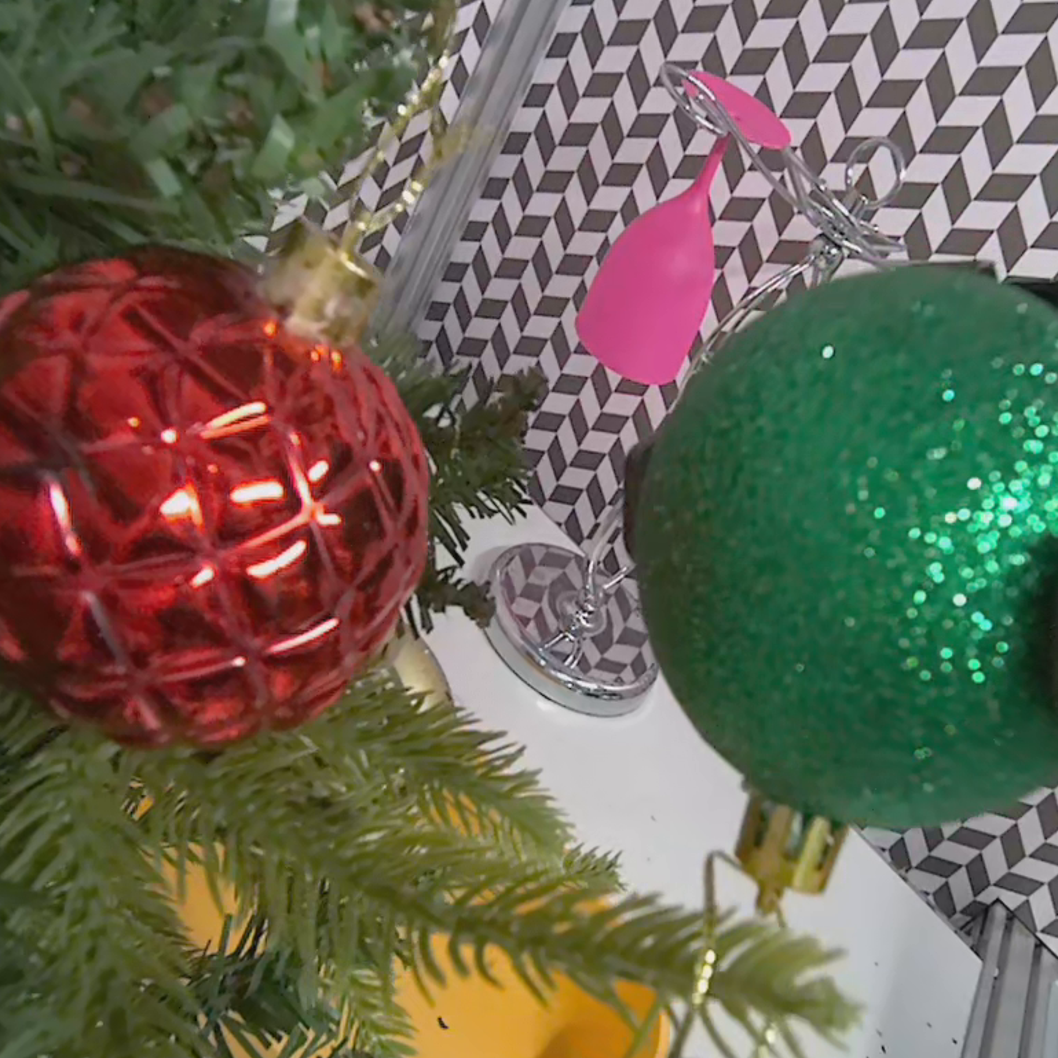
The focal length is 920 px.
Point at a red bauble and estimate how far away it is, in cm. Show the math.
Position in the image: (167, 471)
Edge pixels: (30, 690), (292, 327)
Size in pixels = sqrt((292 - 30)^2 + (690 - 327)^2) = 448 px
True size: about 4.4 cm
Depth = focal length * true size / size in pixels = 920 * 4.4 / 448 = 9.0 cm
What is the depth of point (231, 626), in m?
0.095
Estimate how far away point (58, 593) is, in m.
0.088
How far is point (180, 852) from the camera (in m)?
0.121
